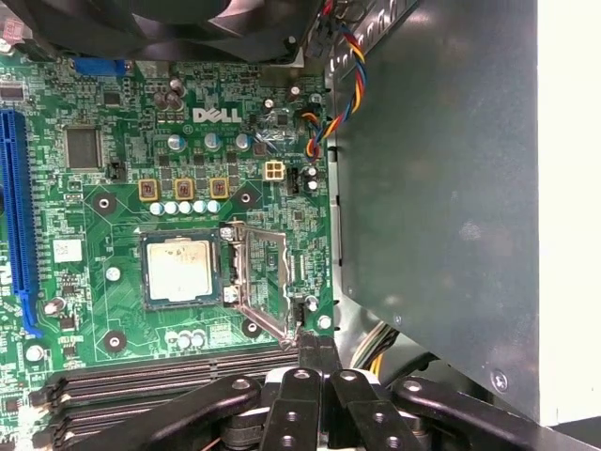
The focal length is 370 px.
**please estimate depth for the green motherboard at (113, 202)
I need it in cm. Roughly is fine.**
20 cm, roughly.

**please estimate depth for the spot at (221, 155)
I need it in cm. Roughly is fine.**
21 cm, roughly.

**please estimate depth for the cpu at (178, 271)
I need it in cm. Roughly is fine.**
20 cm, roughly.

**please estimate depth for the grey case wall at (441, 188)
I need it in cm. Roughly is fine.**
13 cm, roughly.

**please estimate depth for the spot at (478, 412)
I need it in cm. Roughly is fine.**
9 cm, roughly.

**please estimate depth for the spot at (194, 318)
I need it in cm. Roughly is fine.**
21 cm, roughly.

